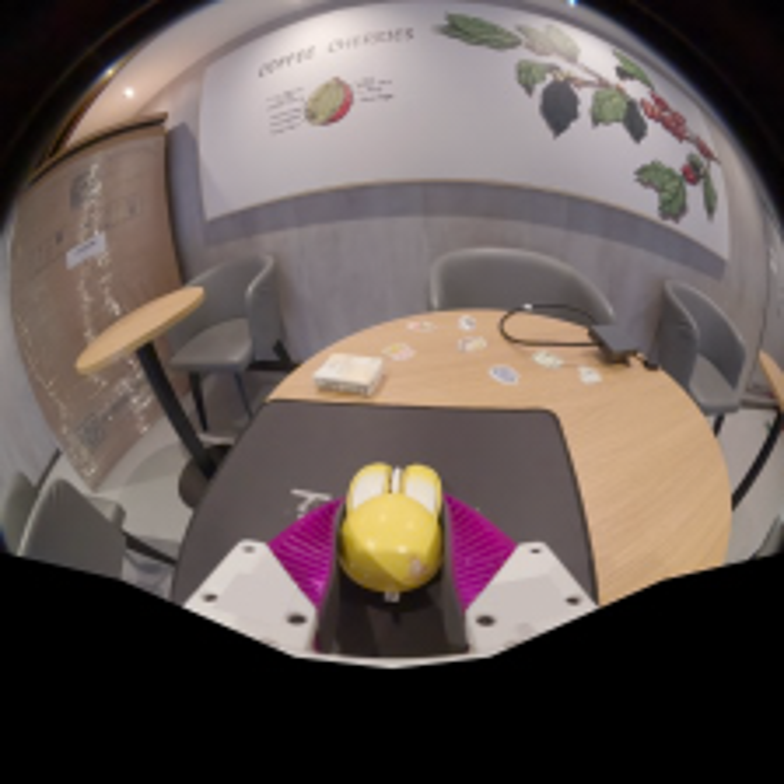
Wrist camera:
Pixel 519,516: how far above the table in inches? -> around 0.0 in
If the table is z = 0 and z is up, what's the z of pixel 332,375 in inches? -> around 0.6 in
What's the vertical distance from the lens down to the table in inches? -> around 7.4 in
